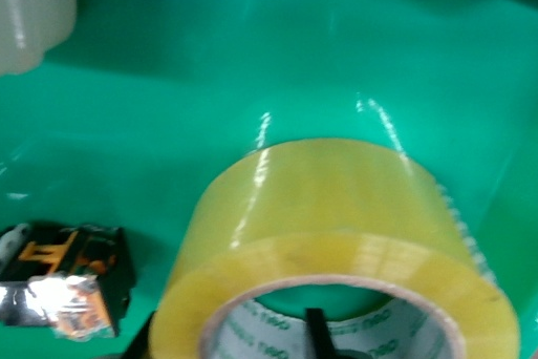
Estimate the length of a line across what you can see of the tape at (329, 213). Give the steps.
Real span ≈ 8.4 cm
Edge pixels: (166, 290), (484, 265)
Span in pixels = √((484 − 166)² + (290 − 265)²) = 319 px
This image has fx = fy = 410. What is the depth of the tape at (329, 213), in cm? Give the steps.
Depth = focal length × real span ÷ span in pixels = 410 × 8.4 ÷ 319 = 10.8 cm
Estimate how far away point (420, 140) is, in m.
0.13
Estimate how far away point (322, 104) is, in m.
0.12
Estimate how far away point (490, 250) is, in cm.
14.8
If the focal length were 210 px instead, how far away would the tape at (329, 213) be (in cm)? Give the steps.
Depth = focal length × real span ÷ span in pixels = 210 × 8.4 ÷ 319 = 5.5 cm
